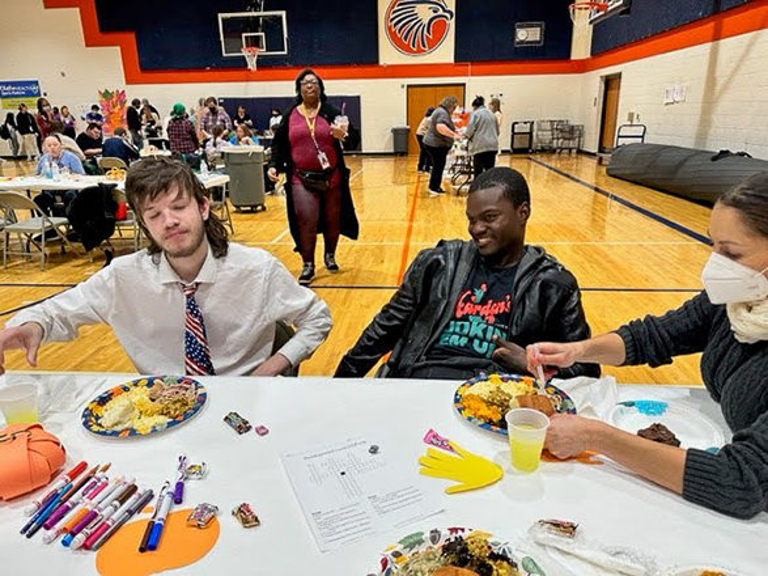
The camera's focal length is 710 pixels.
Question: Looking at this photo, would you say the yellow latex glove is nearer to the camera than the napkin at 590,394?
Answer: yes

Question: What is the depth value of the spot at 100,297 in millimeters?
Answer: 1673 mm

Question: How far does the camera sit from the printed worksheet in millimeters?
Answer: 1136 mm

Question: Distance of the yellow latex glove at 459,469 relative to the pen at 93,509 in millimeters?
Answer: 576 mm

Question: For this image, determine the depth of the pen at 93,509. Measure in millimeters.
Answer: 1087 mm

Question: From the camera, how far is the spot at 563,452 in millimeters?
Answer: 1181 mm

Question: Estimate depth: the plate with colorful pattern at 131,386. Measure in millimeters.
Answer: 1440 mm

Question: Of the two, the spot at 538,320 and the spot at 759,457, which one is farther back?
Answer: the spot at 538,320

